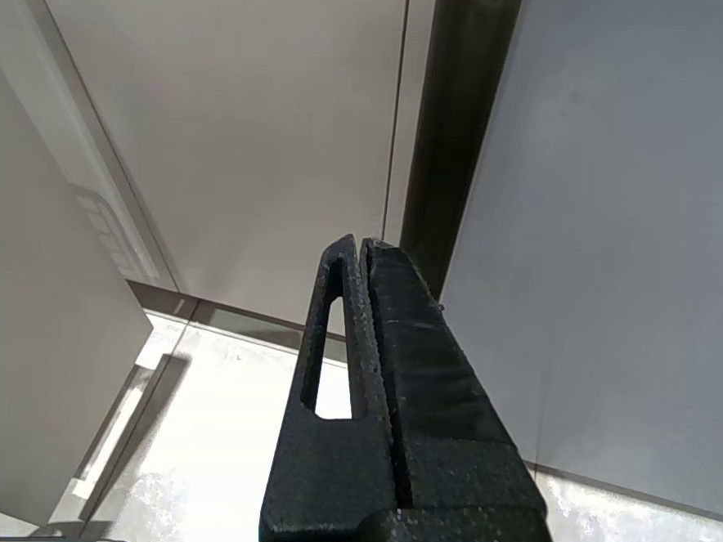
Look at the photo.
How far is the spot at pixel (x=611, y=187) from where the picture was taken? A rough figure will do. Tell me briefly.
Approximately 33cm.
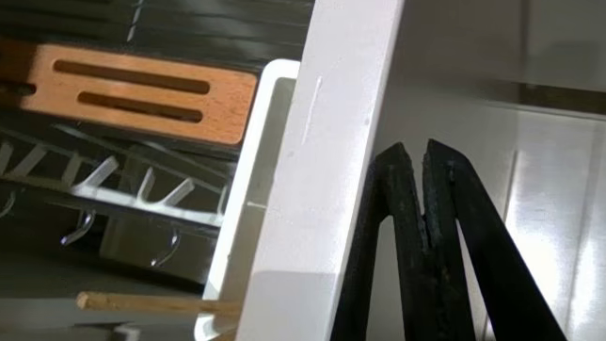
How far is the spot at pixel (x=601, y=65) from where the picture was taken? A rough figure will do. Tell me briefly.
Approximately 67cm.
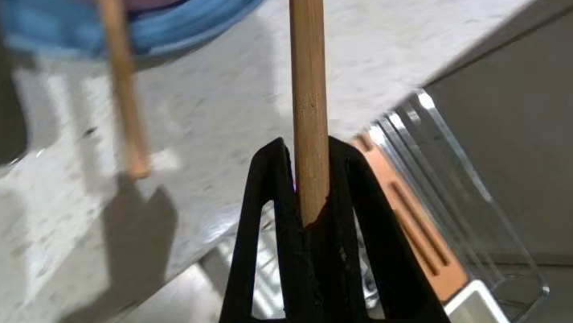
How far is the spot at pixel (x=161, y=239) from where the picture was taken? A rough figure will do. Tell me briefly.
Approximately 23cm.
